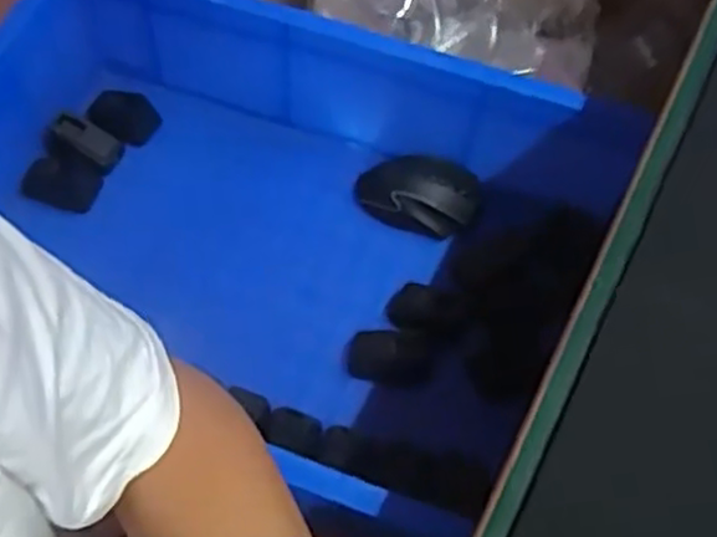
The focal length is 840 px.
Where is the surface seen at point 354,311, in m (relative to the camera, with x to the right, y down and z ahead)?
(-0.003, 0.039, 0.755)

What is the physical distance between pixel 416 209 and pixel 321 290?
0.12 metres

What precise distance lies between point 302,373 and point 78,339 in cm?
42.6

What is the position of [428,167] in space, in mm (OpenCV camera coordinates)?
(64, -94, 782)

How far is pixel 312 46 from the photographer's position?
0.76m

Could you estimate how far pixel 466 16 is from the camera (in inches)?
36.28

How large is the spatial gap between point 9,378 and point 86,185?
22.67 inches

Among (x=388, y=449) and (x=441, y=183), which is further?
(x=441, y=183)

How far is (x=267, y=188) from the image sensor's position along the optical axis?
825 mm

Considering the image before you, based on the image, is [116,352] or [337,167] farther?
[337,167]

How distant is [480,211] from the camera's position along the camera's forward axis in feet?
2.57

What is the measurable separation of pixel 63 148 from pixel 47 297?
54.3 centimetres

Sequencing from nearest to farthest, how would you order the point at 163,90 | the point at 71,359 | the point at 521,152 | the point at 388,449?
the point at 71,359 < the point at 388,449 < the point at 521,152 < the point at 163,90

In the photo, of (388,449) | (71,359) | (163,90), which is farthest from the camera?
(163,90)

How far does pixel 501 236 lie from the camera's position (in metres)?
0.77

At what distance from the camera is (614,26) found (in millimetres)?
983

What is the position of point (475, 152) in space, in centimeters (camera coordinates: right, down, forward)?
(10.7, -10.7, 78.1)

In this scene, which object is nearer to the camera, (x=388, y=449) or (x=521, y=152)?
(x=388, y=449)

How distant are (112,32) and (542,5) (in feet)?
1.55

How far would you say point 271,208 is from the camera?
817mm

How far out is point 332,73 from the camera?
0.78 meters

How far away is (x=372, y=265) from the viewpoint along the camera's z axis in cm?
78.2

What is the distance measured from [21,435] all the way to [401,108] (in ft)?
1.88
